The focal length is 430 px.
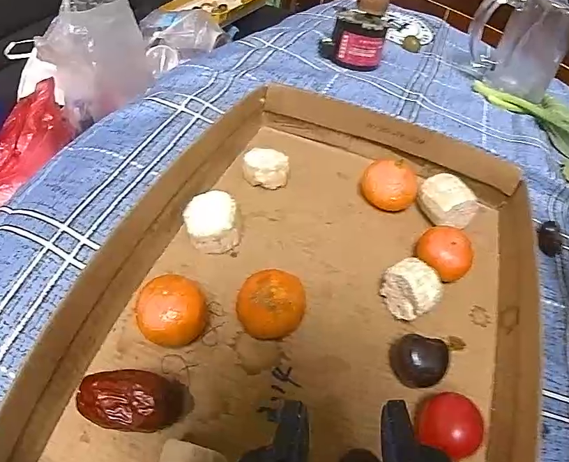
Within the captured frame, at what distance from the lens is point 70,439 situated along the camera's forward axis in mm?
155

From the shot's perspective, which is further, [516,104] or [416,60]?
[416,60]

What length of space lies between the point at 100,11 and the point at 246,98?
0.564m

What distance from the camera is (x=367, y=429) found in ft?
0.563

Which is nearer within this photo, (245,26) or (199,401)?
(199,401)

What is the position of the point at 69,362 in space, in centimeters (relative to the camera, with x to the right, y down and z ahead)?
(-9.8, 5.3, 16.7)

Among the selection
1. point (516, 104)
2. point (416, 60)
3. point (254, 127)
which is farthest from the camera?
point (416, 60)

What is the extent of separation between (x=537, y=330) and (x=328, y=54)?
36.4 centimetres

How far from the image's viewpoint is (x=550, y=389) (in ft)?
0.644

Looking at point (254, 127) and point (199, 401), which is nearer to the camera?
point (199, 401)

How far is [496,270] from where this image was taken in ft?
0.831

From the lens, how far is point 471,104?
0.424m

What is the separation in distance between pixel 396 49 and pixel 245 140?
1.023ft

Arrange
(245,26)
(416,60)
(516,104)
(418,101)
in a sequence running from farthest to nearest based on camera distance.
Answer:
(245,26), (416,60), (516,104), (418,101)

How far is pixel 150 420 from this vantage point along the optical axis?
0.490 ft

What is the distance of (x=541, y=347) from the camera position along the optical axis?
0.567 feet

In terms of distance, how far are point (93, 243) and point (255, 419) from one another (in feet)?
0.447

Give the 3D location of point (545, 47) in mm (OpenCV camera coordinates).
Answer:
(286, -227, 396)

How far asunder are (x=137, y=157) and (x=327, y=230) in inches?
5.51

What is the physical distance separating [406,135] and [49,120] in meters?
0.573

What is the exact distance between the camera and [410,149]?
0.298 metres

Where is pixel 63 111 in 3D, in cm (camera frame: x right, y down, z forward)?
(-38.3, -21.6, 65.0)

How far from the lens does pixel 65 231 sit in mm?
227
